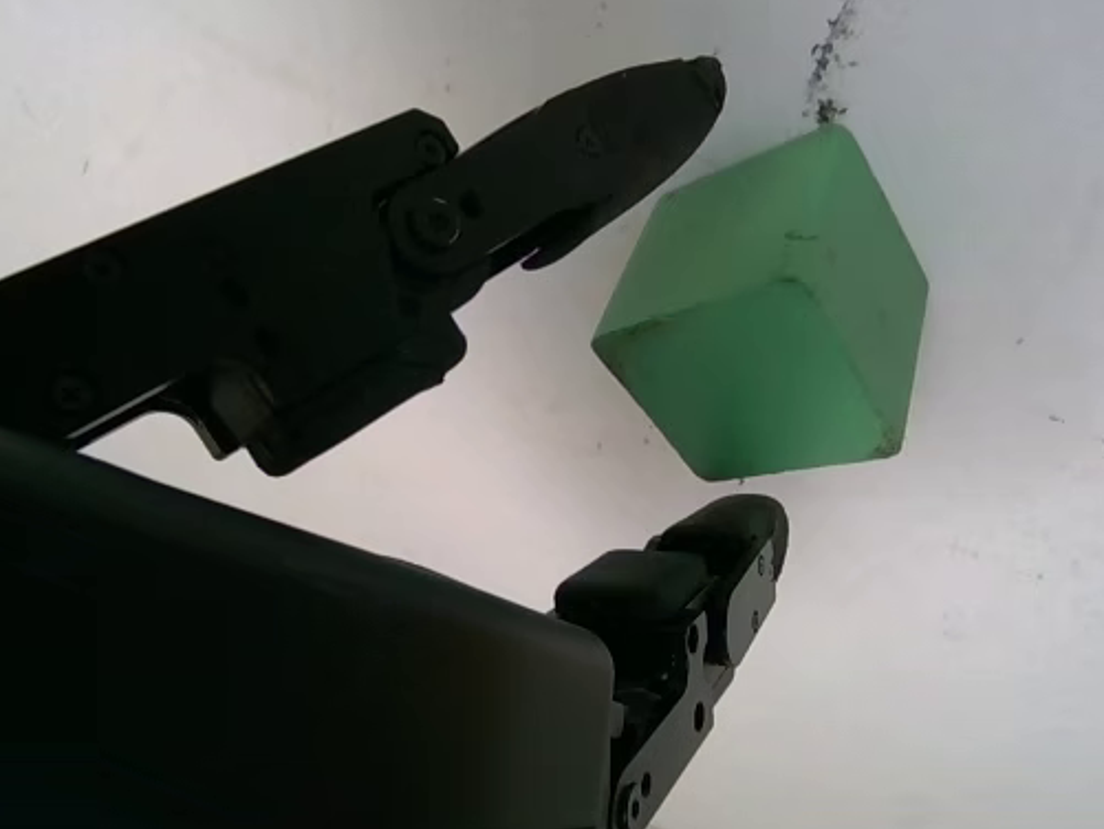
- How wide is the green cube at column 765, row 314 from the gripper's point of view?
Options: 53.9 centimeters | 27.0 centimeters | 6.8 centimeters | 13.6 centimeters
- 6.8 centimeters
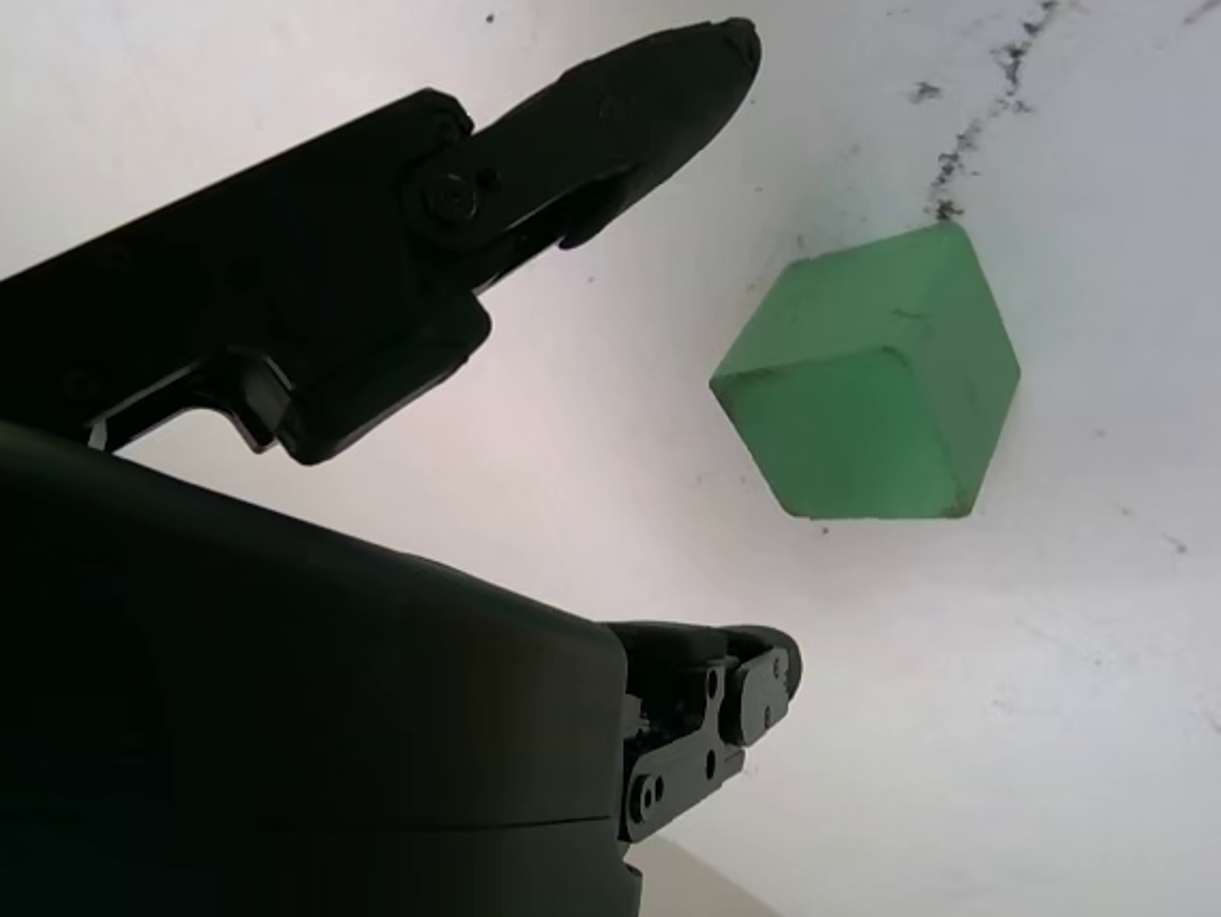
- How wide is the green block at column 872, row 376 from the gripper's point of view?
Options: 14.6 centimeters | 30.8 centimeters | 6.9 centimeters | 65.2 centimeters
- 6.9 centimeters
